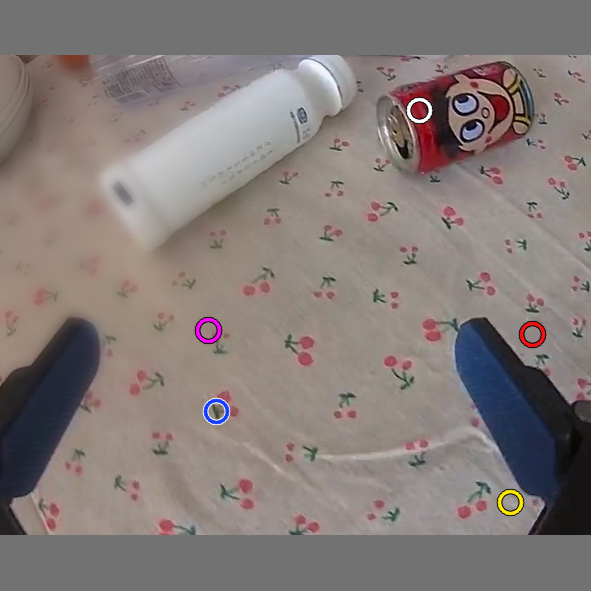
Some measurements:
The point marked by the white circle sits 19.2 cm from the camera.
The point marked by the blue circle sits 18.6 cm from the camera.
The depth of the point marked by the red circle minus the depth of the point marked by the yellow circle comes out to 3.2 cm.
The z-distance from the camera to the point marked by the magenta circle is 20.3 cm.
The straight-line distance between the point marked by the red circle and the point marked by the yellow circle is 8.2 cm.
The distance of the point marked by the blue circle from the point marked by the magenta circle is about 4.0 cm.
